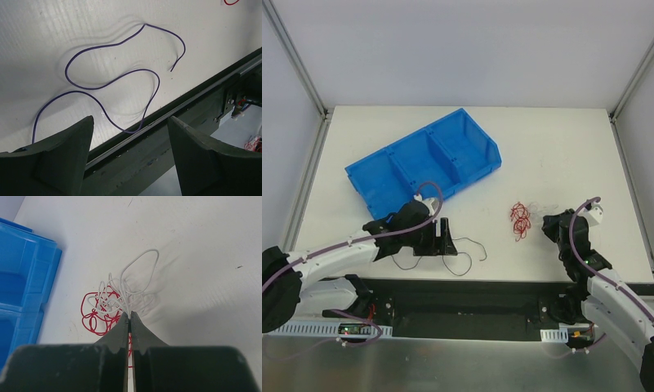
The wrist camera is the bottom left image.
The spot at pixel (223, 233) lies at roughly 160 mm from the camera.
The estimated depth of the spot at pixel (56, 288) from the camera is 347 mm.
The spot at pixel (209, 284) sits 165 mm from the camera.
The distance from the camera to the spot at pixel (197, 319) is 170 mm.
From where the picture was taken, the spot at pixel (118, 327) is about 104 mm away.
